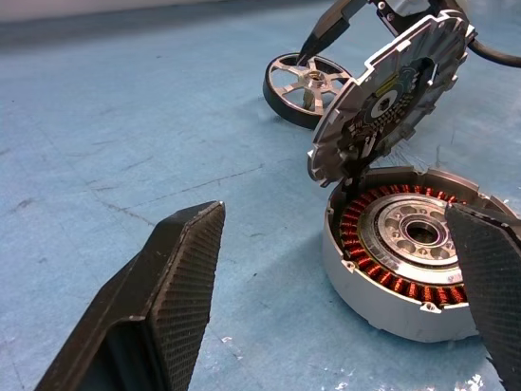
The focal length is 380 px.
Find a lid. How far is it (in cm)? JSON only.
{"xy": [376, 110], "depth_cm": 16.9}
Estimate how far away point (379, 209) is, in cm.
19.2
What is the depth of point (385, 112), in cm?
17.8
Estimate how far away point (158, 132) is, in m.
0.31
